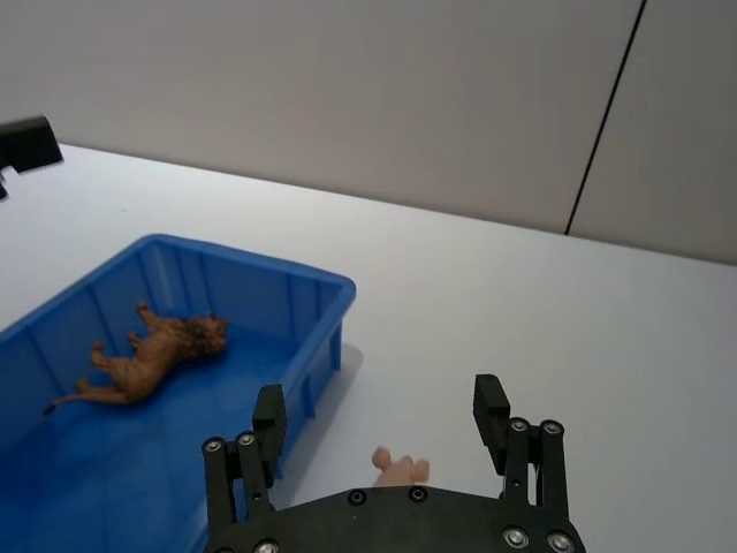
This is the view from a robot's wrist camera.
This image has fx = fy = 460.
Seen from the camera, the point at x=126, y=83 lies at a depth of 598 mm.
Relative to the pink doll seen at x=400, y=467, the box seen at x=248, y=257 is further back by 102 mm.
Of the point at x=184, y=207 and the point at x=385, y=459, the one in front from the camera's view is the point at x=385, y=459.
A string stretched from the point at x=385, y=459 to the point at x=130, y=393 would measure 179 mm.
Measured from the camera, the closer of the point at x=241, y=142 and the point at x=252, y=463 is the point at x=252, y=463.
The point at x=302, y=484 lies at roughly 271 mm from the camera.
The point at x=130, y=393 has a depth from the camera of 299 mm.
